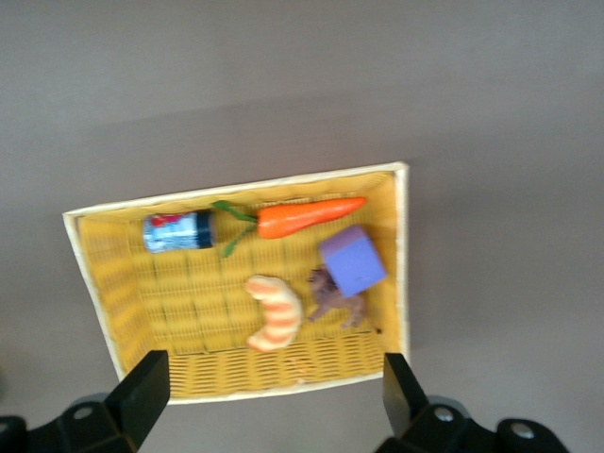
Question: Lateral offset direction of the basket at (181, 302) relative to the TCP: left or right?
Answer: left

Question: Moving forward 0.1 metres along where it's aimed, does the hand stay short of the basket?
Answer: yes

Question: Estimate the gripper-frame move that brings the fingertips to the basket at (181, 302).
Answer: left by 0.160 metres, down by 0.086 metres, forward by 0.347 metres

